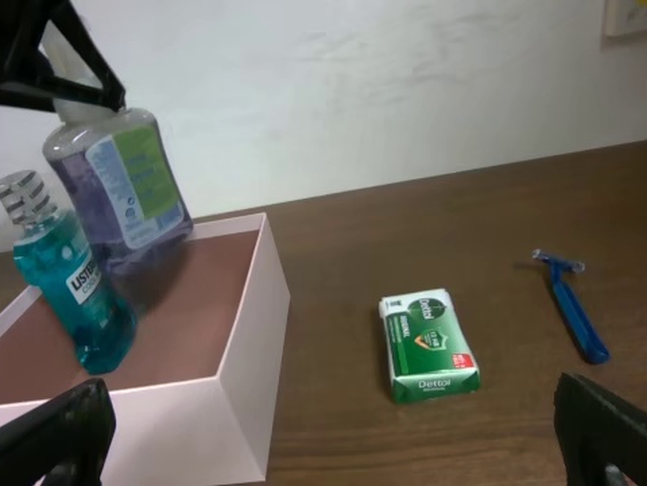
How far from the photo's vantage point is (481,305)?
0.366m

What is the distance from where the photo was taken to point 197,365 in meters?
0.369

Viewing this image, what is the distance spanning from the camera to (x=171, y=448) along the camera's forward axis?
24.5 cm

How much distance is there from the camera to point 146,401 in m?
0.225

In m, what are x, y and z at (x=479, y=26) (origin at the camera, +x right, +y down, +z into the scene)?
(0.189, -0.263, 0.528)

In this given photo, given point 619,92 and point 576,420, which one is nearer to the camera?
point 576,420

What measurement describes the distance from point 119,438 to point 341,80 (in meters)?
0.471

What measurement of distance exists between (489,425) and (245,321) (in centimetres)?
16.4

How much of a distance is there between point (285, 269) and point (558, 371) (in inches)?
10.97

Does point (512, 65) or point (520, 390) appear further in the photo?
point (512, 65)

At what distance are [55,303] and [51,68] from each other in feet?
0.588

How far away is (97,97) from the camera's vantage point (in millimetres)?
268

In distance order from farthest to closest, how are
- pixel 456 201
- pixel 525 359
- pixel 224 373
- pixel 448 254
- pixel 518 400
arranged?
pixel 456 201, pixel 448 254, pixel 525 359, pixel 518 400, pixel 224 373

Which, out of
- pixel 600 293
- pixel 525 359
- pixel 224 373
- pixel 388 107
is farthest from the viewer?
pixel 388 107

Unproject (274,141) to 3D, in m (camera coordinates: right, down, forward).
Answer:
(-0.068, -0.140, 0.602)

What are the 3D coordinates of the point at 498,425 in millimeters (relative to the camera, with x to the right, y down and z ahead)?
(108, 112, 268)

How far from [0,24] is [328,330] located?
11.58 inches

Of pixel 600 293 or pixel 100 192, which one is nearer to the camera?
pixel 100 192

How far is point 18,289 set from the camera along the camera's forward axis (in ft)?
1.832

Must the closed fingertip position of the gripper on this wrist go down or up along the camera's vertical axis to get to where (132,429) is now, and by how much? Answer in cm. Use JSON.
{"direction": "down", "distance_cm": 6.7}

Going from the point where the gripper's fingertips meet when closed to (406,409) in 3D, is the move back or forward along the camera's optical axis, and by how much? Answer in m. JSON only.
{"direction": "forward", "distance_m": 0.197}

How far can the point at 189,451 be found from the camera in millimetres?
246

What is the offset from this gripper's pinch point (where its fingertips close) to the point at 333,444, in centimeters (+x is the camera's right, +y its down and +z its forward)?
(0.7, 9.4, 18.4)

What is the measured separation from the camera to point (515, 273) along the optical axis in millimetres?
396

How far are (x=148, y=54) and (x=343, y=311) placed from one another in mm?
413

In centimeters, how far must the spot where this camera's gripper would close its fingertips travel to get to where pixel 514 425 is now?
22.2

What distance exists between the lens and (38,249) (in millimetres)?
324
